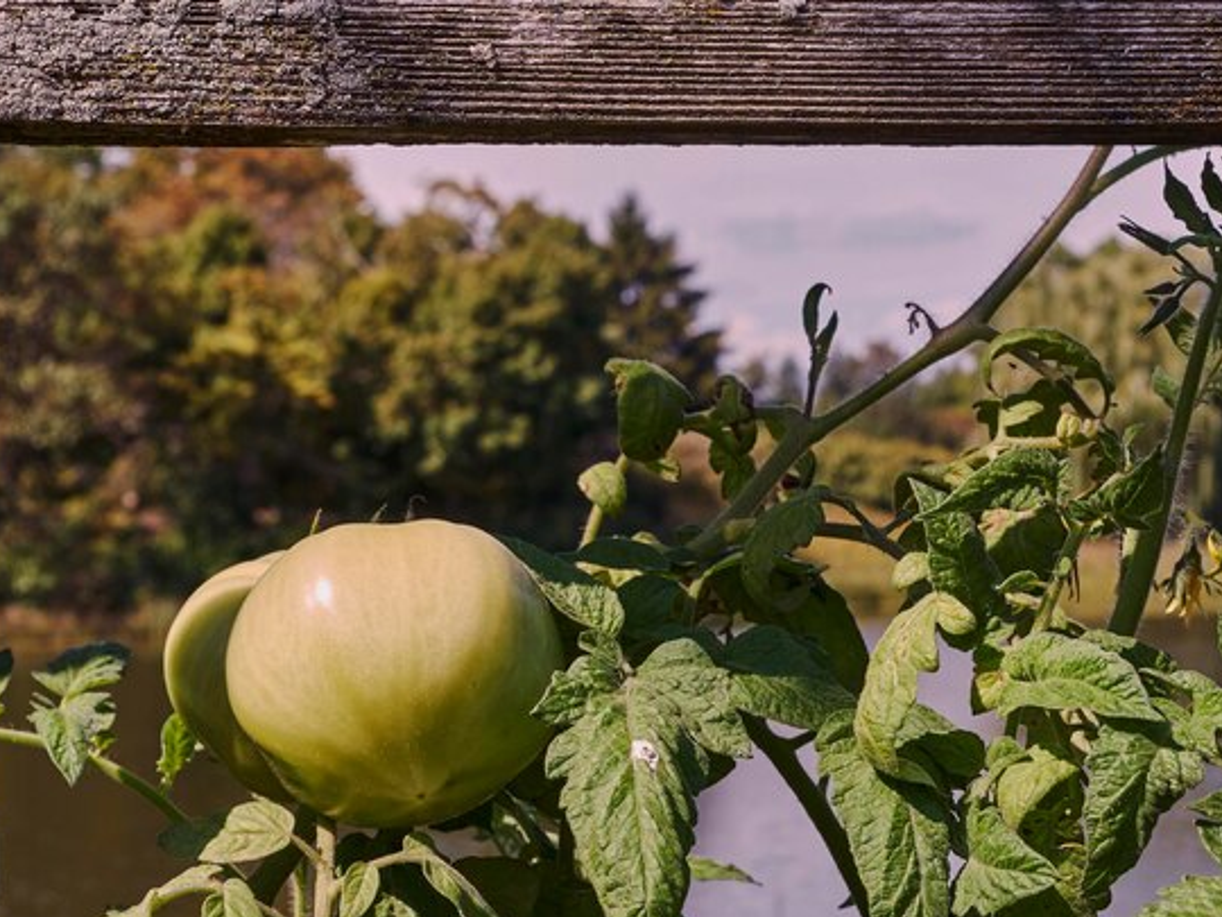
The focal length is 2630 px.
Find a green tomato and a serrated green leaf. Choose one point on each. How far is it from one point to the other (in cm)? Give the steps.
Green tomato: at (394, 671), depth ≈ 61.1 cm
Serrated green leaf: at (892, 859), depth ≈ 60.5 cm
Offset across the image ≈ 12.3 cm
Depth offset = 61.1 - 60.5 = 0.6 cm
Total distance = √(offset across the image² + depth offset²) = √(12.3² + 0.6²) = 12.3 cm
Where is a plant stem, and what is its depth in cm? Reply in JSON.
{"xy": [928, 352], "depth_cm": 73.1}
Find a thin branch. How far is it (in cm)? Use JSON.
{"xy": [102, 768], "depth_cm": 71.7}
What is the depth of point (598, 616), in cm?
64.0
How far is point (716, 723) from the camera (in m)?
0.617
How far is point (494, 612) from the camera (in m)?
0.618
